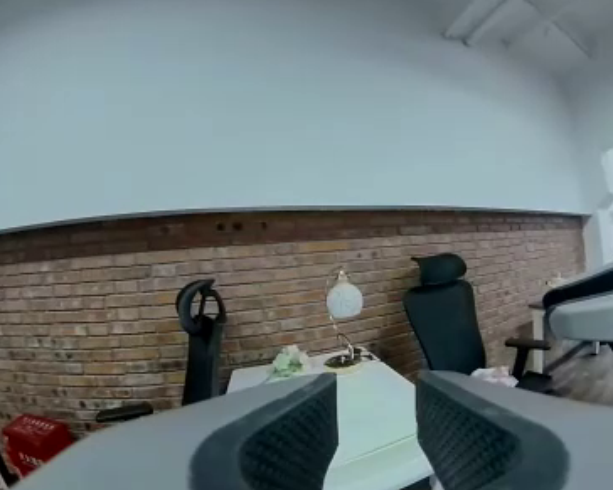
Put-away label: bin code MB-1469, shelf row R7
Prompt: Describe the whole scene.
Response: An office-like room is seen past the dark fingers of a gripper, with a white table in the middle holding a lamp and a pale flower-like decoration. A black chair with a headrest stands to the right, and another black chair is to the left. A red box sits in the lower left corner.

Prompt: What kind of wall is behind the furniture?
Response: The lower part is brick and the upper part is plain and pale.

Prompt: Taking depth into account, what's the distance between the table at x=384, y=425 and the point at x=246, y=117? Round it. Use a full sentence.
Response: Taking depth into account, the table at x=384, y=425 and the point at x=246, y=117 are 48 inches apart.

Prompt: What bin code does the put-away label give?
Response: MB-1469

Prompt: How much further from the camera does the point at x=261, y=251 appear to be than the point at x=458, y=408? Round it. Use a full sentence.
Response: The front-to-back separation from the point at x=458, y=408 back to the point at x=261, y=251 is 43 inches.

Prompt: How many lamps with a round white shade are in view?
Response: One lamp

